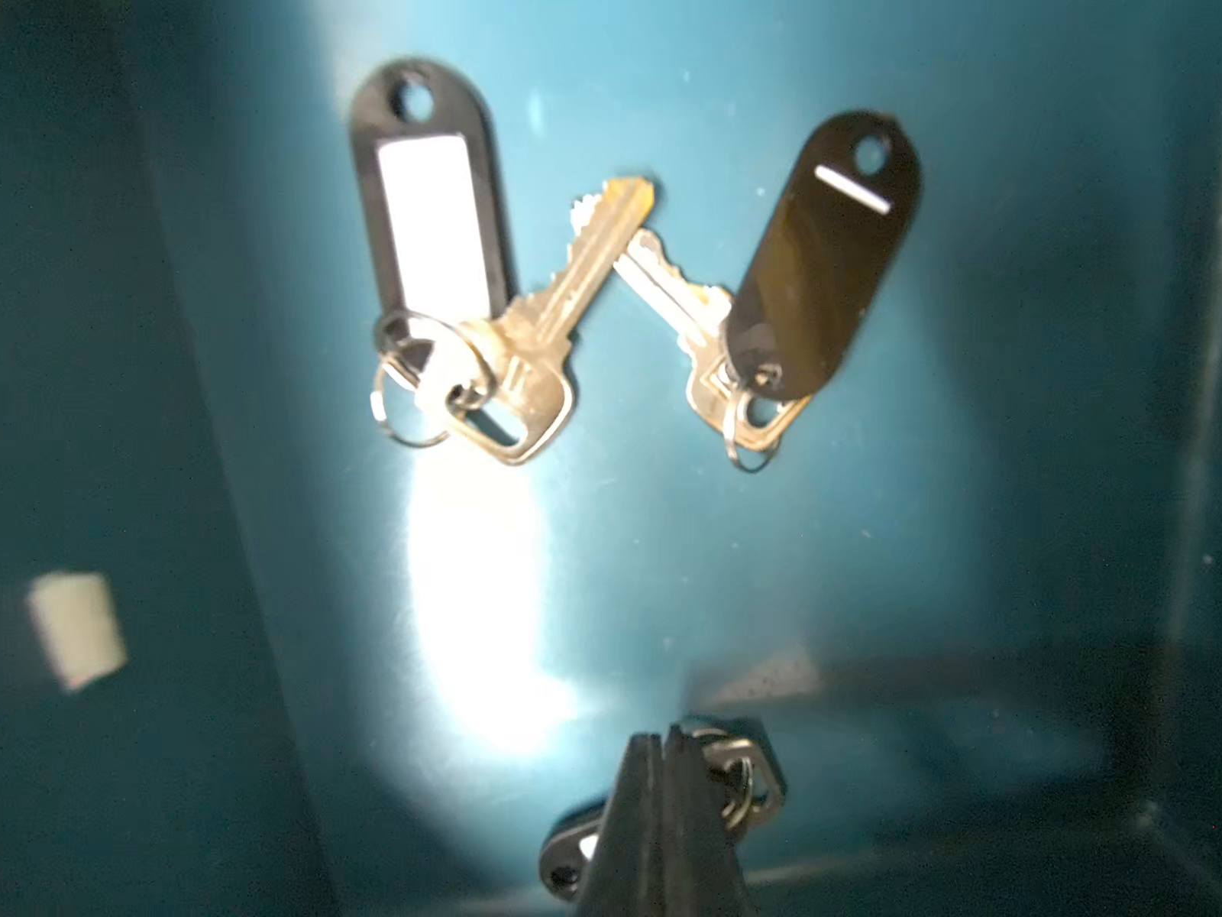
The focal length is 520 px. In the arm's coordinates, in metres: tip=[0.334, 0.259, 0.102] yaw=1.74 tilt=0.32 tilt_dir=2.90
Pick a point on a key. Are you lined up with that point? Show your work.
Key: pixel (525, 345)
Going straight down, the gripper lands at: (652, 702)
Error right in the picture ≈ -0.024 m
Error up in the picture ≈ 0.070 m
Picture right, in the arm's axes = (cos(yaw), sin(yaw)) = (cos(1.74), sin(1.74)) = (-0.168, 0.986)
Picture up, in the arm's axes = (-sin(yaw), cos(yaw)) = (-0.986, -0.168)
Move = error right · picture right + error up · picture up = -0.024 · (-0.168, 0.986) + 0.070 · (-0.986, -0.168) = (-0.065, -0.035) m
Target = tip + move = (0.334, 0.259) + (-0.065, -0.035) = (0.269, 0.224) m
Length of the move = √((-0.065)² + (-0.035)²) = 0.074 m
Lined up (within 0.02 m)? 0.074 ≥ 0.02, so no
